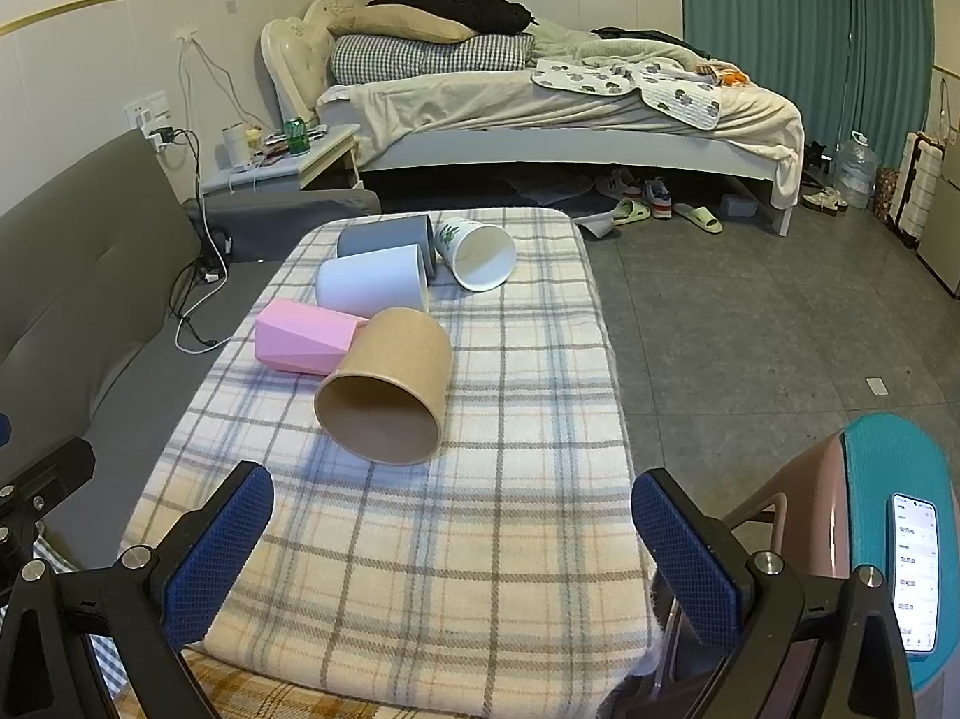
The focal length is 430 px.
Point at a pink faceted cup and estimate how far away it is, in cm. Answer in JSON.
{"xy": [305, 346], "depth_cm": 34.9}
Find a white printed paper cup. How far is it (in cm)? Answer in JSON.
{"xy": [480, 255], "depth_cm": 44.8}
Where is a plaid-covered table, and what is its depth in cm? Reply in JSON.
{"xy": [455, 545], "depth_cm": 25.0}
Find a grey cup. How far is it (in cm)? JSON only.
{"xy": [385, 237], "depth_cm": 44.1}
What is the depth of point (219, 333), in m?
0.791
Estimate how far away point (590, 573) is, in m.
0.224
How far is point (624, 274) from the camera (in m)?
1.313
